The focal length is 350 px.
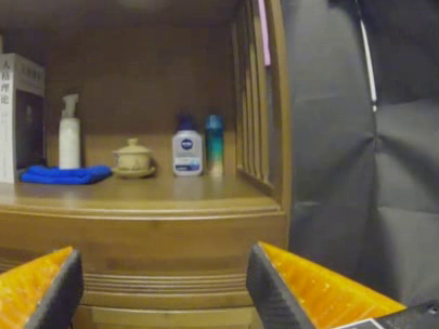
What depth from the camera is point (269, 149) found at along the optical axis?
1.623ft

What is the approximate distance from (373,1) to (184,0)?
683 millimetres

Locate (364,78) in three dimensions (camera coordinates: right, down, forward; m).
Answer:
(0.457, -0.282, 0.981)

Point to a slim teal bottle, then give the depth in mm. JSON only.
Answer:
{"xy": [214, 143], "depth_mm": 733}

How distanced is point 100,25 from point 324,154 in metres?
0.740

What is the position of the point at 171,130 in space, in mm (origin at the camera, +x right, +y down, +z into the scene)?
(-101, -83, 739)

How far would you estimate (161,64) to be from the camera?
2.360ft

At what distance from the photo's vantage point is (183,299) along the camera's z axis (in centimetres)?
40.7

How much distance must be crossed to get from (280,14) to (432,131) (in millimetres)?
643

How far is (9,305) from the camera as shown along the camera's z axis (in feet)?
0.294

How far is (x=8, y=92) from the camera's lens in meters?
0.533

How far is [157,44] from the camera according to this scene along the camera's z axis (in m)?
0.713

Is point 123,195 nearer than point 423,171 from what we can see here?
Yes

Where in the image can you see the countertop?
[156, 193]

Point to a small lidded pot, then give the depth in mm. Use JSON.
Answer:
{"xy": [132, 158], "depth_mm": 659}

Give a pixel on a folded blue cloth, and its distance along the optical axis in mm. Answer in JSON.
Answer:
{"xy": [64, 175], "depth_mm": 584}

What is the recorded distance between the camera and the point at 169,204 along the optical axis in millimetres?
458

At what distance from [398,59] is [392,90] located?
0.101 metres

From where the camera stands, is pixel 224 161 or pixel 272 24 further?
pixel 224 161

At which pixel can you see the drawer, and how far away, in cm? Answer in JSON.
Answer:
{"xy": [167, 252], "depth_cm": 39.9}

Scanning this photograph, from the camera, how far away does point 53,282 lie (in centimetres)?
11.2

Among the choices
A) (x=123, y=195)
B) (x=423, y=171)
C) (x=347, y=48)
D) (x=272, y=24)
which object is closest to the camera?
(x=272, y=24)
